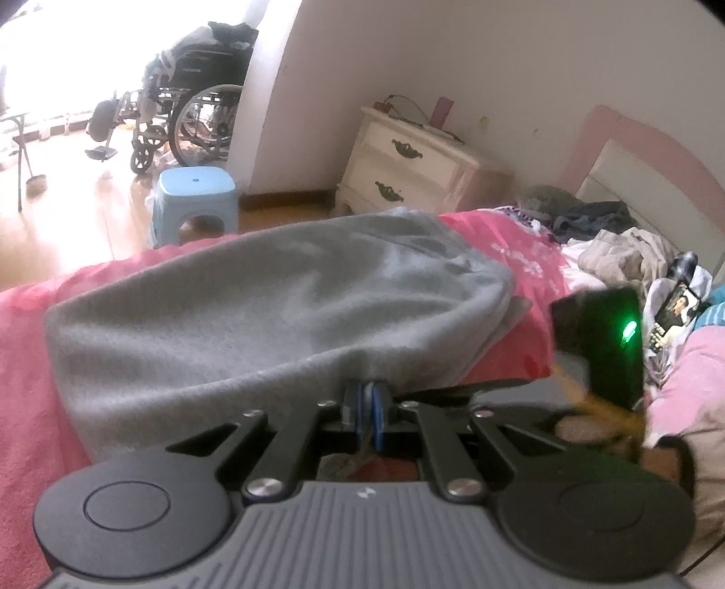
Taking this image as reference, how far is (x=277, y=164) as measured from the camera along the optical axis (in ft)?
4.23

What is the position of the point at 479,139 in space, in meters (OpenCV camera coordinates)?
(0.487, -0.760, 1.289)

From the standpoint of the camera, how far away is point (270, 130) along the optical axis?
115.4cm

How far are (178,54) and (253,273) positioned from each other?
4.885 ft

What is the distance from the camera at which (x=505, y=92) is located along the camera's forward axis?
1.12 meters

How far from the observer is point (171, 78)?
1.05 m

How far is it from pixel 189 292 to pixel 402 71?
1.46 meters

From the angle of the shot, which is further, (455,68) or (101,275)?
(455,68)

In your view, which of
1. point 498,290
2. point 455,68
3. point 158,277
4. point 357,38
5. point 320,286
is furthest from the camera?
point 455,68

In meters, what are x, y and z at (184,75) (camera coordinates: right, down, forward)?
(-0.813, -1.064, 1.077)

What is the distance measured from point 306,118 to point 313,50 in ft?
0.96

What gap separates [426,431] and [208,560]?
0.06m

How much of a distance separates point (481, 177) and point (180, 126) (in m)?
1.36

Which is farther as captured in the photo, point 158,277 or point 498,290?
point 498,290

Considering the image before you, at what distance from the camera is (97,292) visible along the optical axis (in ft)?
0.60

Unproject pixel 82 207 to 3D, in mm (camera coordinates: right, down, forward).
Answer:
(-1222, -460, 1028)

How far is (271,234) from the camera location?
0.980ft

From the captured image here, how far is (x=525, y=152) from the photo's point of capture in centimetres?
117.2

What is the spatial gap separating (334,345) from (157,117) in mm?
1729

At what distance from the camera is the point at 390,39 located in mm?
1064

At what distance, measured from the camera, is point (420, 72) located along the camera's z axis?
124.3 centimetres

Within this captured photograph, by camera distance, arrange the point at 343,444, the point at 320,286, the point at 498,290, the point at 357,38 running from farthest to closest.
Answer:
the point at 357,38 > the point at 498,290 > the point at 320,286 > the point at 343,444
